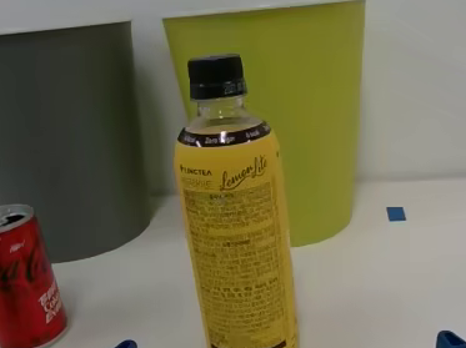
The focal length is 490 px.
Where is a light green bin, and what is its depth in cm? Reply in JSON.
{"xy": [296, 109], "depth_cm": 43.9}
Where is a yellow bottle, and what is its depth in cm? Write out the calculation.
Position in the image: (237, 238)
Opposite edges: (185, 226), (286, 212)
Size in the image = sqrt((286 - 185)^2 + (226 - 212)^2) = 102 px
True size ≈ 6.2 cm
Depth = focal length * true size / size in the image = 490 * 6.2 / 102 = 29.8 cm
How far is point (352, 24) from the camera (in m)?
0.44
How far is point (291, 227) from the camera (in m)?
0.49
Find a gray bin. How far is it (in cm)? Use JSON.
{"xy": [68, 135], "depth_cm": 45.9}
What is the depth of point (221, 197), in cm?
27.2
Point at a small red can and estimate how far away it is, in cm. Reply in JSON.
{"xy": [20, 294], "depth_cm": 35.4}
